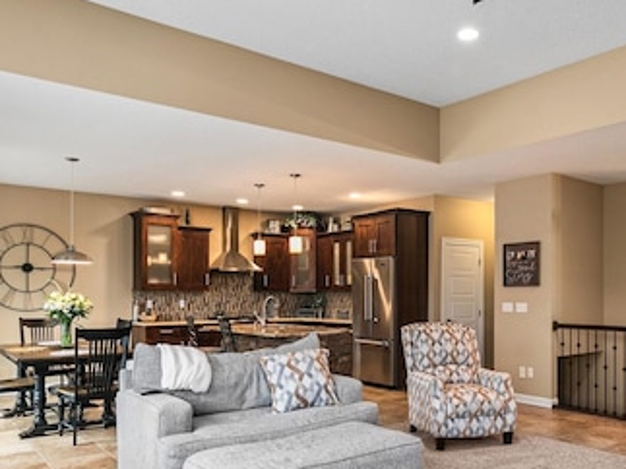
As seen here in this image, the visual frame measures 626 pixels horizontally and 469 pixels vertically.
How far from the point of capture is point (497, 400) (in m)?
4.64

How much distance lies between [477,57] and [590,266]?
11.5ft

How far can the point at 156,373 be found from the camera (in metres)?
3.92

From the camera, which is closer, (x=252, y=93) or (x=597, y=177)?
(x=252, y=93)

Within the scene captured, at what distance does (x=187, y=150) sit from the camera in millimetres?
5909

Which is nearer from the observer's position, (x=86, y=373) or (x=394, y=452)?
(x=394, y=452)

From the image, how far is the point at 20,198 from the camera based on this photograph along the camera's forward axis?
27.2ft

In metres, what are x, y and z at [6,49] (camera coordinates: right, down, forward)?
(-1.84, -1.10, 4.09)

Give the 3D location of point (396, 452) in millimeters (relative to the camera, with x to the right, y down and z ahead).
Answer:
(467, 1222, 3131)

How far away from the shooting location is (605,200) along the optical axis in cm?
717

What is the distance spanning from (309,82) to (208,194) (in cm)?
370

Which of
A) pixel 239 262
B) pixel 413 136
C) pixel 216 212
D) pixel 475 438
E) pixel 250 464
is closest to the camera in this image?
pixel 250 464

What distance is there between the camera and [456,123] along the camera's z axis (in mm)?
5938

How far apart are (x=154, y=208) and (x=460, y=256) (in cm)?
445

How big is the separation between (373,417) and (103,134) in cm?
335

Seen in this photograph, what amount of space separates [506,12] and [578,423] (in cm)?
385

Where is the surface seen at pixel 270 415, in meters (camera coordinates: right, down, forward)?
(-0.27, 1.21, 3.86)

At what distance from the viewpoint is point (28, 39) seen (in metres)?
4.15

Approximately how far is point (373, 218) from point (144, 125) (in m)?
3.91

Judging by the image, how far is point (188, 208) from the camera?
9420mm

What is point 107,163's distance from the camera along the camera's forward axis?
6.69 m

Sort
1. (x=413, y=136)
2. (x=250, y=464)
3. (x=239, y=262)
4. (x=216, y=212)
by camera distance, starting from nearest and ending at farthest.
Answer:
1. (x=250, y=464)
2. (x=413, y=136)
3. (x=239, y=262)
4. (x=216, y=212)

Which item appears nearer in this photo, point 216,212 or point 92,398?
point 92,398
